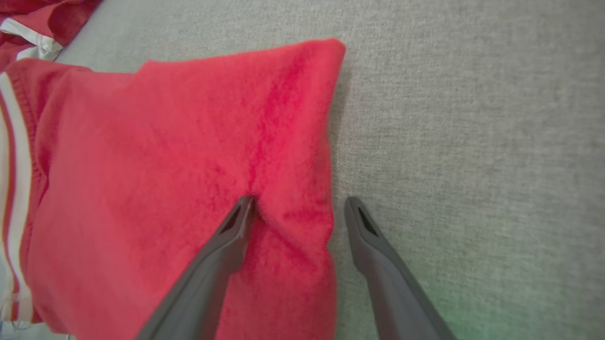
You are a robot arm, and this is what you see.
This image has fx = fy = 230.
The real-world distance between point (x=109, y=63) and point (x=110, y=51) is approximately 1.7 cm.
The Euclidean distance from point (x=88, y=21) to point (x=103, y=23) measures 7.5 cm.
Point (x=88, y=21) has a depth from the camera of 28.4 cm.
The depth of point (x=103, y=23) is 24.6 cm.
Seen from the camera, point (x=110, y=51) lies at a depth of 21.1 cm.
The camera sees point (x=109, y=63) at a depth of 20.5 cm.
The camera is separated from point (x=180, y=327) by 5.9 cm.
